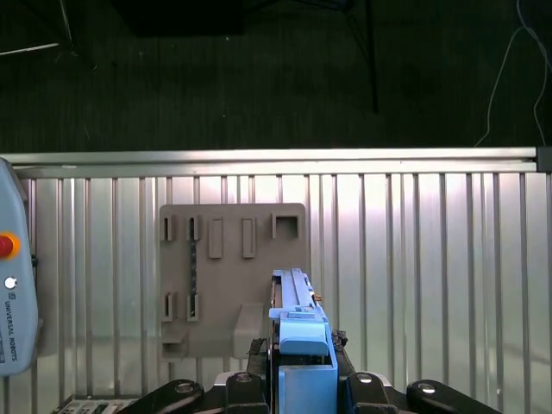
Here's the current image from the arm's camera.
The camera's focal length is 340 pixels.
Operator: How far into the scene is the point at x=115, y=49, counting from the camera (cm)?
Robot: 130.6
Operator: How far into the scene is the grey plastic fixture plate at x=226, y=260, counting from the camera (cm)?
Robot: 47.9
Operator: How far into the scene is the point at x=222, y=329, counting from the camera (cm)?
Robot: 48.1
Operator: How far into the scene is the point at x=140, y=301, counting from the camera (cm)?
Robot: 48.8
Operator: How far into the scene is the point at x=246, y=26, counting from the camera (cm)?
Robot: 131.2
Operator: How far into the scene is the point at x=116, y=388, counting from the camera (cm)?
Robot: 48.5
